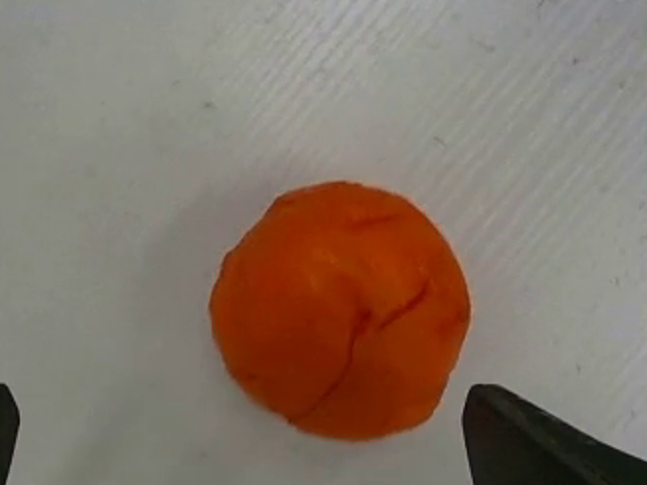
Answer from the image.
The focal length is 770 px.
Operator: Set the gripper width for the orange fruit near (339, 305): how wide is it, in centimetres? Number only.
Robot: 6.1
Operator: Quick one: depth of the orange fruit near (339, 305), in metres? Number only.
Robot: 0.176
